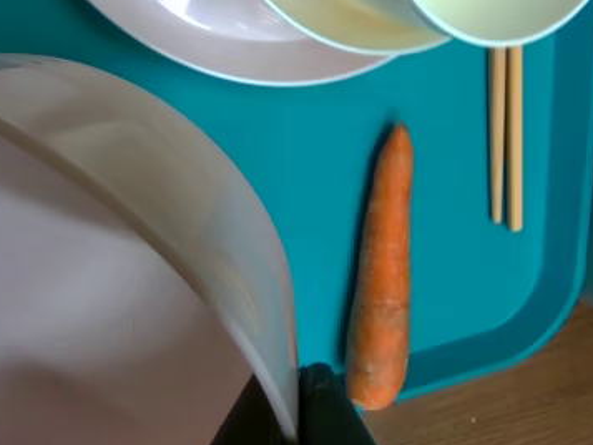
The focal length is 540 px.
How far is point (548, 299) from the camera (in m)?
0.285
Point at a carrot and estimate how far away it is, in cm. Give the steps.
Pixel: (377, 349)
Edges: (375, 409), (387, 139)
Span in the image = sqrt((387 - 375)^2 + (409 - 139)^2) = 270 px
Physical span: about 12.1 cm
Depth = focal length * physical span / span in the image = 540 * 12.1 / 270 = 24.2 cm
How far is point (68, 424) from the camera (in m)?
0.138
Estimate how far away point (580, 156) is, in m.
0.260
